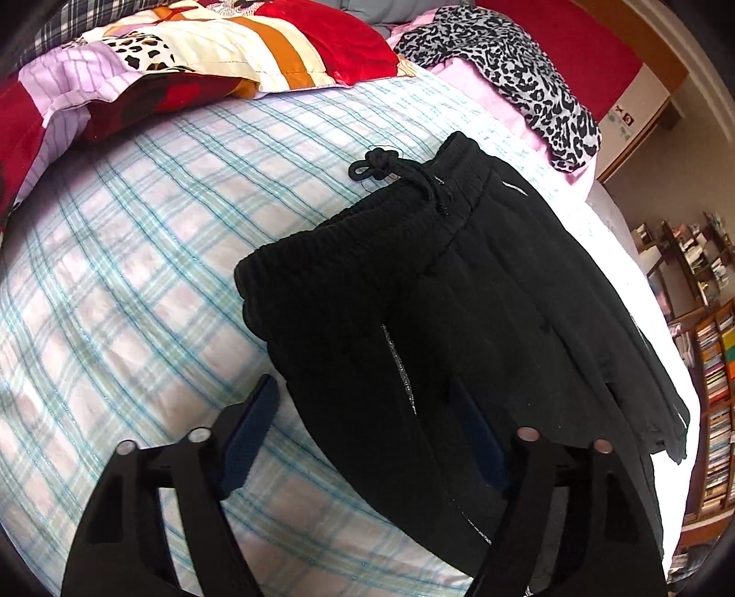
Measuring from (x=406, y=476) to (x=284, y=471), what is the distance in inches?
1.99

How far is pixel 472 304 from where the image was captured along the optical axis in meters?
0.154

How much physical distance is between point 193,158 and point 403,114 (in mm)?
242

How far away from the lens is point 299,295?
109mm

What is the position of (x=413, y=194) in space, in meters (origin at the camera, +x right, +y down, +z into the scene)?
(0.032, -0.070, 0.174)

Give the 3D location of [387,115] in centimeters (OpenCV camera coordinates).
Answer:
(2.4, -20.1, 25.6)

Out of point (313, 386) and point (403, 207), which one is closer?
point (313, 386)

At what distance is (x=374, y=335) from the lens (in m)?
0.125

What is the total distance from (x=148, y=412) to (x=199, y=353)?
0.037 meters

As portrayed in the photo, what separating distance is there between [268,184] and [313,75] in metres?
0.165

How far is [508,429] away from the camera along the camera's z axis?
0.076 m

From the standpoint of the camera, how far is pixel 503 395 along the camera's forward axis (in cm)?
13.8

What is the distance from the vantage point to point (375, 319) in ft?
0.411

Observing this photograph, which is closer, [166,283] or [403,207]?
[166,283]

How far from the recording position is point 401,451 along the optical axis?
0.105 m

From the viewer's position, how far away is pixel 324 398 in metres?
0.109

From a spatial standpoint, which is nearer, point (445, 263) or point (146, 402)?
point (146, 402)

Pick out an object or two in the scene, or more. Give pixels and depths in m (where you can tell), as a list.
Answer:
- patchwork quilt (193, 51)
- leopard-print cloth (515, 69)
- plaid sheet (152, 285): 0.107 m
- pink pillow (464, 74): 0.539 m
- elastic waistband (368, 239): 0.139 m
